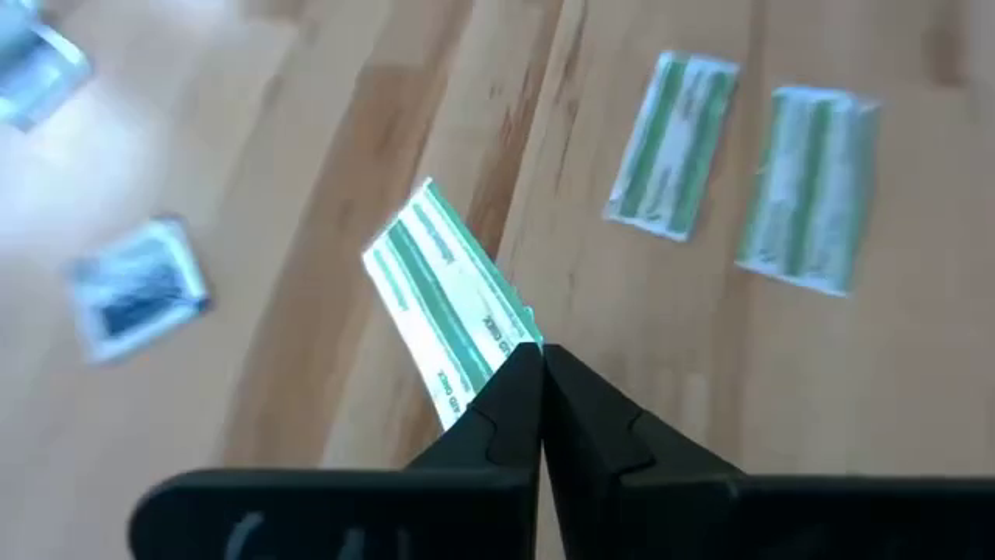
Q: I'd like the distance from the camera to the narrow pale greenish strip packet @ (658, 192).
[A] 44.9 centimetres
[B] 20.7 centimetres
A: [B] 20.7 centimetres
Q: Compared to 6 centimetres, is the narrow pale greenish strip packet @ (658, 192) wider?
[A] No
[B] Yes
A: [A] No
